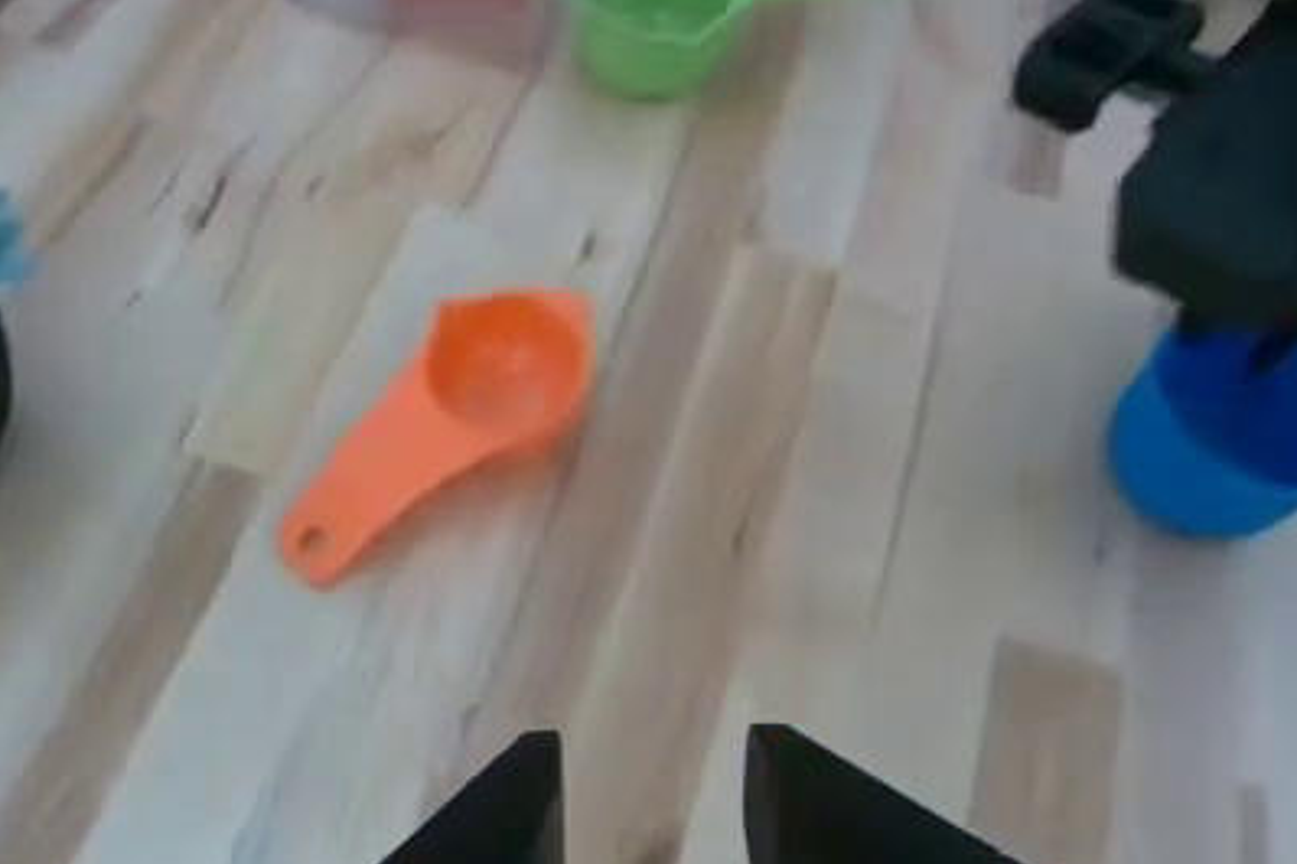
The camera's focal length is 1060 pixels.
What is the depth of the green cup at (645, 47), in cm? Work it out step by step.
Physical size ≈ 6.9 cm
Edges: (578, 47), (731, 47)
Size in the image = 731 - 578 = 153 px
Distance from the camera = focal length × physical size / size in the image = 1060 × 6.9 / 153 = 47.8 cm
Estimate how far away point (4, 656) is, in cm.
34.7
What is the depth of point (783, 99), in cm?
49.4
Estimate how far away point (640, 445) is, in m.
0.403
